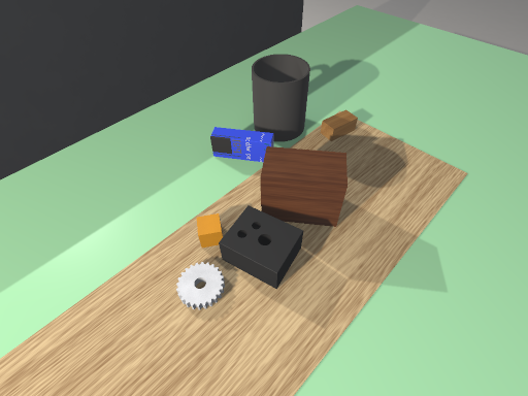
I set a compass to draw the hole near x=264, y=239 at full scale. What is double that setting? 15 millimeters
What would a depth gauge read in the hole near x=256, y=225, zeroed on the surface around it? 9 millimeters
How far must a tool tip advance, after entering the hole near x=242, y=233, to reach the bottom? 9 millimeters
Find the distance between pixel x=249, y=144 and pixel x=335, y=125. 147 millimeters
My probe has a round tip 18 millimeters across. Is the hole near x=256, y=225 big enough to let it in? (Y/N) N
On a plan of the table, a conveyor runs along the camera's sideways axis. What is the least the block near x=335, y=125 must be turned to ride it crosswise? 57°
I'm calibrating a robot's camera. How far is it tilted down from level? 50°
